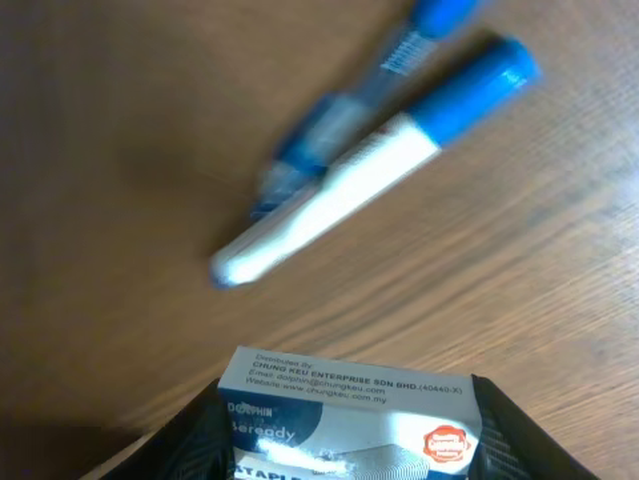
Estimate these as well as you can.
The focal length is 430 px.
depth diff the surface at <156, 376> - the surface at <354, 319> = 4.0 cm
the surface at <269, 204> depth estimate = 16.7 cm
shallower of the surface at <459, 84> and the surface at <131, 187> = the surface at <459, 84>
Euclidean the surface at <131, 187>–the surface at <115, 247> = 3.2 cm
distance from camera to the surface at <305, 188> = 15.7 cm
